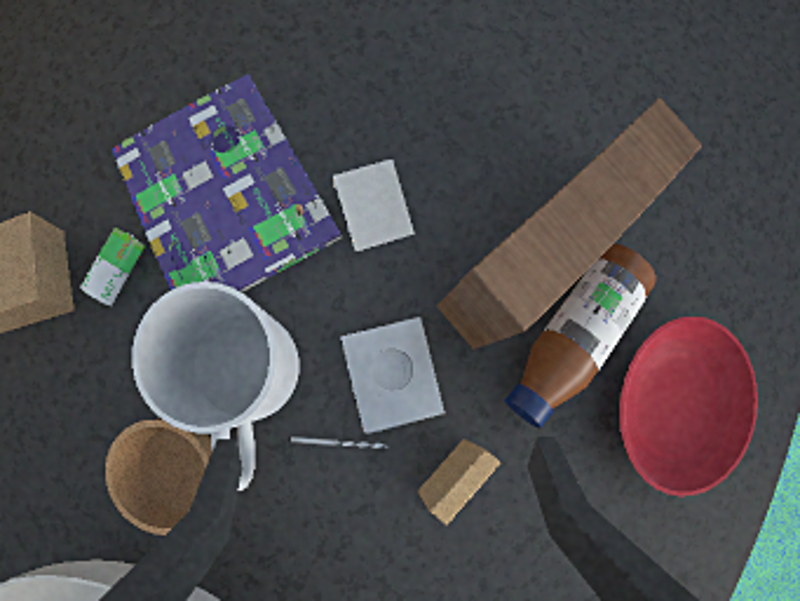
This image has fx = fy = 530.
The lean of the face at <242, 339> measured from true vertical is 90°.
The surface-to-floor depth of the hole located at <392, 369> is 0.6 cm.
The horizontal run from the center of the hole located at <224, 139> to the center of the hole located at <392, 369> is 20.0 cm.
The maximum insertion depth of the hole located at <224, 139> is 0.8 cm.
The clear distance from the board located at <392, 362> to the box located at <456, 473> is 2.2 cm.
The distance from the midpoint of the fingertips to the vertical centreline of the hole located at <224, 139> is 21.6 cm.
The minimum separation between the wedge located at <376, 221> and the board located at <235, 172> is 0.7 cm.
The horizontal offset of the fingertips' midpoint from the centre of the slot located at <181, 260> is 16.1 cm.
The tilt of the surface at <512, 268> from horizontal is 0°.
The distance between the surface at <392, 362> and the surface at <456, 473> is 8.7 cm.
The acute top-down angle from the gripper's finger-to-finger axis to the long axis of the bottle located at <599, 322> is 49°.
